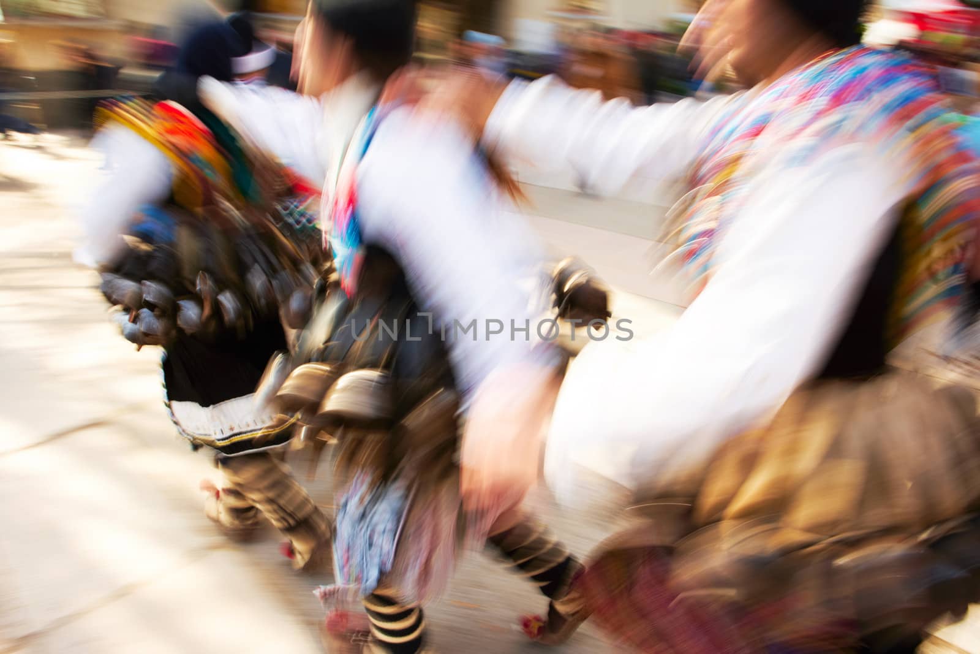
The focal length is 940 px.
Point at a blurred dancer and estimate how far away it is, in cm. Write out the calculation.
Position in the image: (206, 353)
Endpoints: (186, 43), (296, 565)
Span in the image = √((296 − 186)² + (565 − 43)²) = 533 px
Physical span ≈ 124.2 cm
Depth = focal length × physical span / span in the image = 940 × 124.2 / 533 = 219.0 cm
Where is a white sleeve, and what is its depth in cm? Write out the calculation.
Position in the image: (731, 328)
Endpoints: (561, 495), (893, 166)
Span in the image = √((893 − 561)² + (495 − 166)²) = 467 px
Physical span ≈ 58.4 cm
Depth = focal length × physical span / span in the image = 940 × 58.4 / 467 = 117.6 cm
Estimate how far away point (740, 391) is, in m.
1.168
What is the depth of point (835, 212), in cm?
114.2
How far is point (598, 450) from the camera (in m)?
1.217
